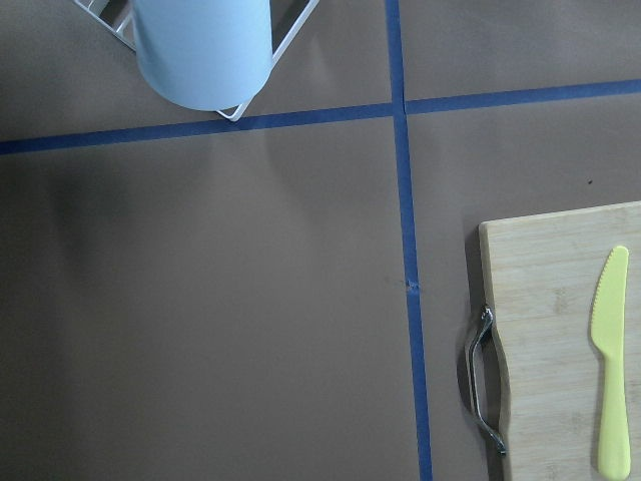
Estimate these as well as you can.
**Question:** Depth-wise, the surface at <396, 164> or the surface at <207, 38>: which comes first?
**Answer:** the surface at <207, 38>

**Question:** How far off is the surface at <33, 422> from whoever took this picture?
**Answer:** approx. 358 mm

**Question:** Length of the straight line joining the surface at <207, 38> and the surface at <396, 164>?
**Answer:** approx. 172 mm

